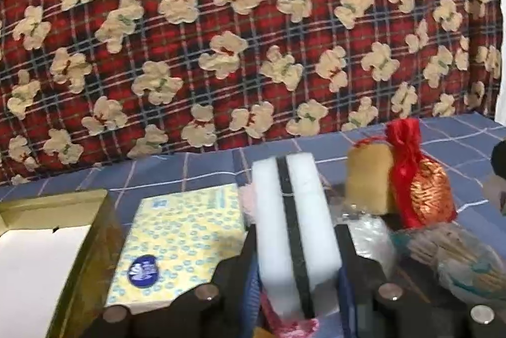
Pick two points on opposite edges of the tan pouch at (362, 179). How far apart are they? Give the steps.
Actual size ≈ 4.0 cm
Edge pixels: (346, 181), (389, 178)
Size in pixels = √((389 − 346)² + (181 − 178)²) = 43 px
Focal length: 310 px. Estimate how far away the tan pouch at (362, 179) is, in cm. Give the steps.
Distance = focal length × actual size ÷ size in pixels = 310 × 4.0 ÷ 43 = 28.8 cm
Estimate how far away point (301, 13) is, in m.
0.452
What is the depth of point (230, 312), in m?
0.073
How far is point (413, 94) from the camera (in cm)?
57.5
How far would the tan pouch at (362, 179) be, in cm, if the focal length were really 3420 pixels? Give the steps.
Distance = focal length × actual size ÷ size in pixels = 3420 × 4.0 ÷ 43 = 318.1 cm
